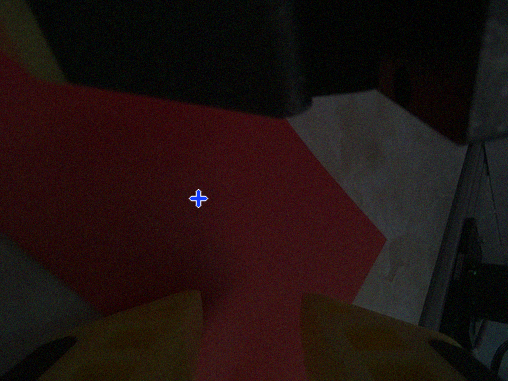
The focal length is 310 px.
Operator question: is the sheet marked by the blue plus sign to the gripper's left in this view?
Yes.

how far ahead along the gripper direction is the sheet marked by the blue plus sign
25mm.

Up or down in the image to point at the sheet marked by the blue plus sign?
Up.

